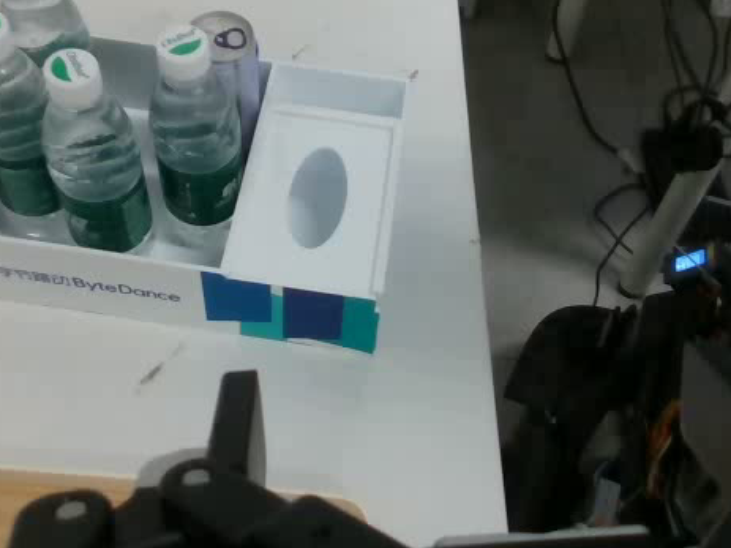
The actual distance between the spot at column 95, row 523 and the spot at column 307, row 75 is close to 63.1 cm.
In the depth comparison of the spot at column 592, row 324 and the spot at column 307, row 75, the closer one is the spot at column 307, row 75.
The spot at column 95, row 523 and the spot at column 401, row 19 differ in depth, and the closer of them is the spot at column 95, row 523.
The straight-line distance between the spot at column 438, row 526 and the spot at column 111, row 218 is 29.6 cm.
